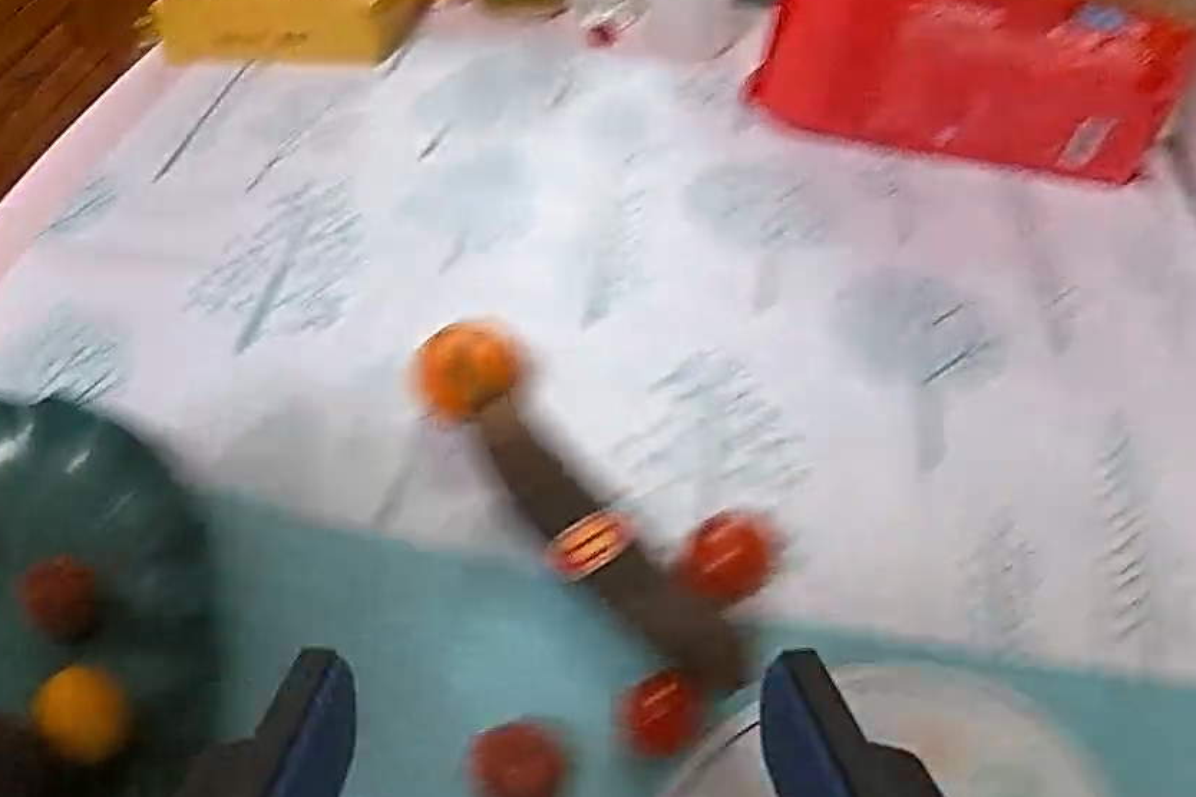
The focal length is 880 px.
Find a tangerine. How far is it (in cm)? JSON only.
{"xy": [466, 369], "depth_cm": 34.8}
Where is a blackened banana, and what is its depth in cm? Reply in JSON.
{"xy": [625, 584], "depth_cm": 29.7}
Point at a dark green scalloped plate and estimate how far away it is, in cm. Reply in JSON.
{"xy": [23, 426], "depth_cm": 34.1}
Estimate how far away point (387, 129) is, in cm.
50.1
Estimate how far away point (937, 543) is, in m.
0.34
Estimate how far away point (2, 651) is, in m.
0.29
